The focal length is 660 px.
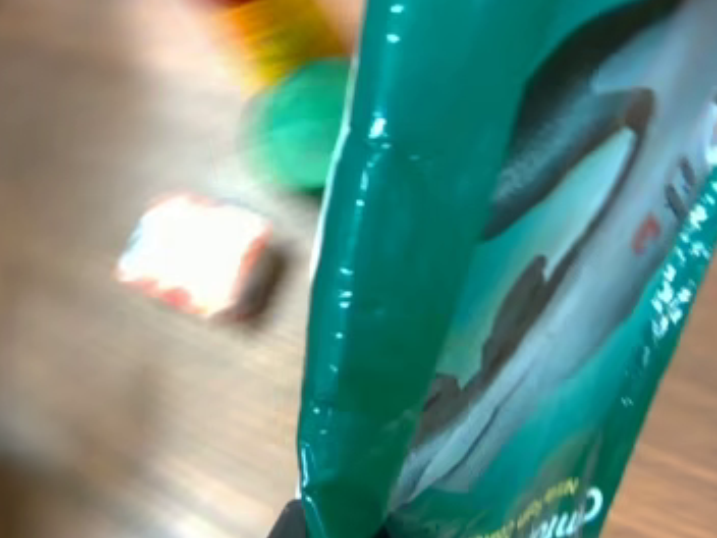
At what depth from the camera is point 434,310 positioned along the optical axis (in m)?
0.082

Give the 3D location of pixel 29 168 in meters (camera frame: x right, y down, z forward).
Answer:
(-0.231, -0.071, 0.455)

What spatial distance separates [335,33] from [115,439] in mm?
257

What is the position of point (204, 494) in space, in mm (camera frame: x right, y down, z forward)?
(-84, 123, 353)

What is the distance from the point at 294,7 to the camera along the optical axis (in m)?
0.300

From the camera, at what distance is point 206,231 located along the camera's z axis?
364mm

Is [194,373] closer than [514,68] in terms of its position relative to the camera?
No

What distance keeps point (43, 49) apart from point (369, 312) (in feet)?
1.626

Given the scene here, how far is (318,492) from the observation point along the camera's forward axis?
78 millimetres

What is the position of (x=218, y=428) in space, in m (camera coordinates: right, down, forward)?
(-0.078, 0.089, 0.361)

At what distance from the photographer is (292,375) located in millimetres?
357

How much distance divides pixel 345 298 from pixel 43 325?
0.395 m

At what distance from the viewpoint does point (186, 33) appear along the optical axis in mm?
445

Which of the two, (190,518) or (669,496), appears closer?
(669,496)

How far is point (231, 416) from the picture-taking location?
14.22 inches

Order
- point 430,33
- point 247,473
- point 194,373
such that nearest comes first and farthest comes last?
point 430,33 < point 247,473 < point 194,373

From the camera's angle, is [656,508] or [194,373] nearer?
[656,508]

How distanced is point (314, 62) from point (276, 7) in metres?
0.034

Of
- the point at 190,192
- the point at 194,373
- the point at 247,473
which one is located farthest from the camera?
the point at 190,192

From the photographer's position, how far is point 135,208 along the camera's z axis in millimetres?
419

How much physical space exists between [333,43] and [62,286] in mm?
234

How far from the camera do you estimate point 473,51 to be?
7.5 centimetres
